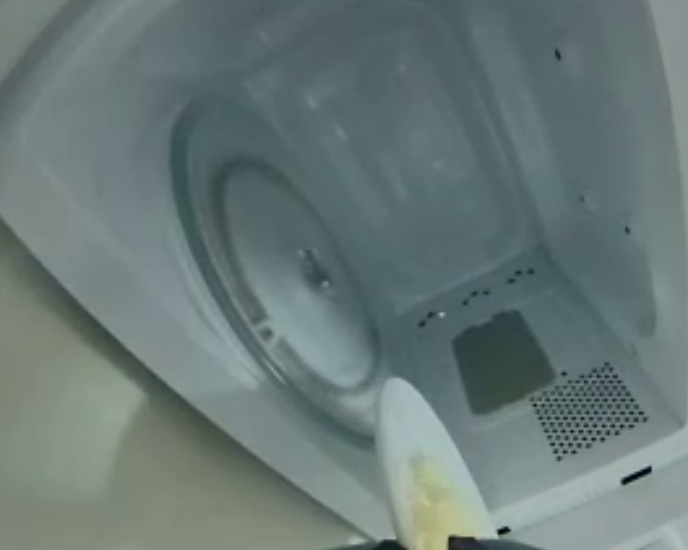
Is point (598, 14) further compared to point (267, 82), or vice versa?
point (267, 82)

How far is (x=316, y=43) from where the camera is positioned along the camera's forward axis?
316mm

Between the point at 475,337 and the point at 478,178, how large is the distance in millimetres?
154

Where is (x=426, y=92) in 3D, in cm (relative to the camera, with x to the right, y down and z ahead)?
(6.6, -16.2, 33.6)

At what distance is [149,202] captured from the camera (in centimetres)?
16.1

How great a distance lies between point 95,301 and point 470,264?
34.5 centimetres

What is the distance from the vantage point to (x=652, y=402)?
187 millimetres

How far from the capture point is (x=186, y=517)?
5.94 inches

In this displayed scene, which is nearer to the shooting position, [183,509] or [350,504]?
[183,509]

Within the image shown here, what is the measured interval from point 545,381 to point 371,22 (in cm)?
31.7

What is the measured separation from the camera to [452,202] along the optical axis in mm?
379

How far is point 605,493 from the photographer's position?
0.189m

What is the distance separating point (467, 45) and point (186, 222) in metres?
0.262

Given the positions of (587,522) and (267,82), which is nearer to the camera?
(587,522)

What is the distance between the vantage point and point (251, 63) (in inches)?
12.21

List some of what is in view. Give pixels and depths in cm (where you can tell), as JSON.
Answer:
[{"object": "round turntable", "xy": [287, 267]}, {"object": "vent grille", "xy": [590, 410], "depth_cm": 21.3}]

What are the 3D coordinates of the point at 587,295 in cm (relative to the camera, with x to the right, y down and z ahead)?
(20.4, 1.2, 29.2)

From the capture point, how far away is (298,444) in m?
0.179
